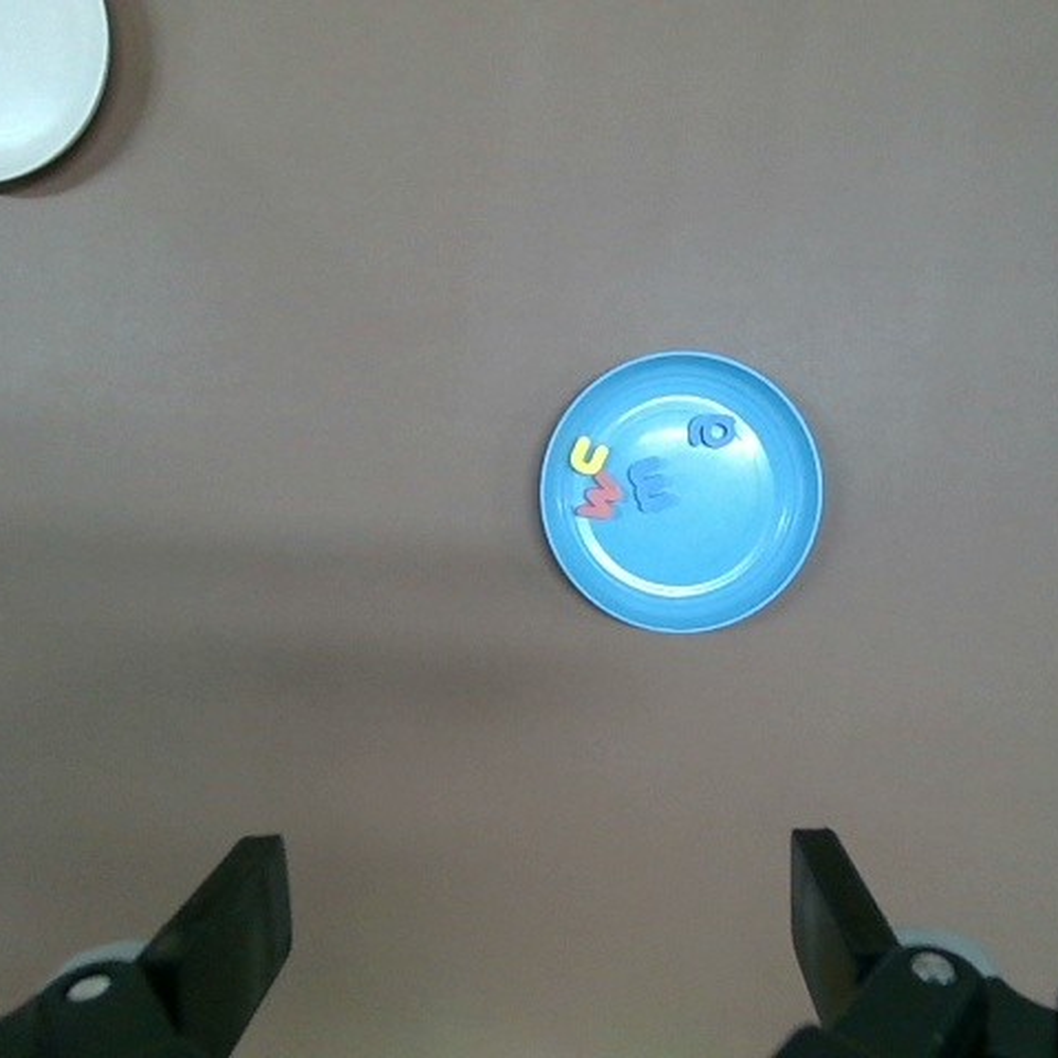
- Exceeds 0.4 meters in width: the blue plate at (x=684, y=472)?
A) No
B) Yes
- A)
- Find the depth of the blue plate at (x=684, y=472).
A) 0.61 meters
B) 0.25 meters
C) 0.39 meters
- A)
